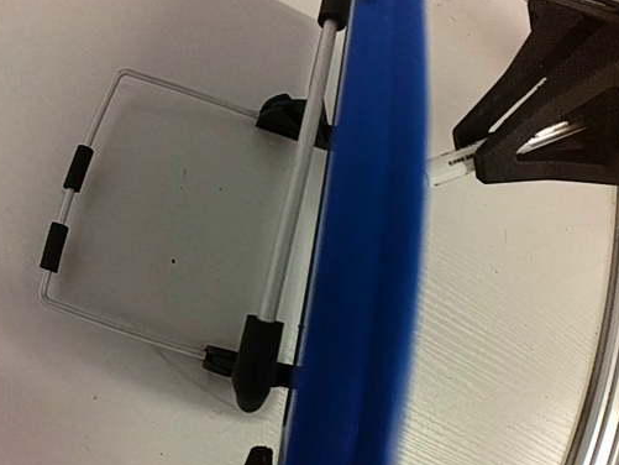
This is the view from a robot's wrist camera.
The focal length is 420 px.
Operator: What depth does the camera see pixel column 577, row 130 at?
A: 15cm
B: 5cm
C: 9cm
Robot: A
Operator: I'm trying to tell which is farther from the camera, pixel column 204, row 230 or pixel column 476, row 73.
A: pixel column 204, row 230
B: pixel column 476, row 73
Robot: B
Operator: I need the actual distance from pixel column 142, row 129 to pixel column 476, row 73, not the on-screen one.
A: 14cm
B: 67cm
C: 31cm
Robot: C
Operator: the depth at pixel column 142, row 129?
A: 41cm
B: 15cm
C: 25cm
D: 66cm
Robot: C
Operator: Pixel column 90, row 134 is how far from the camera?
A: 5cm
B: 24cm
C: 9cm
D: 15cm
Robot: B
Operator: Estimate depth: pixel column 204, row 236.
A: 44cm
B: 24cm
C: 13cm
D: 80cm
Robot: B
Operator: What distance separates pixel column 204, row 230 from pixel column 577, row 130?
A: 20cm
B: 34cm
Robot: A
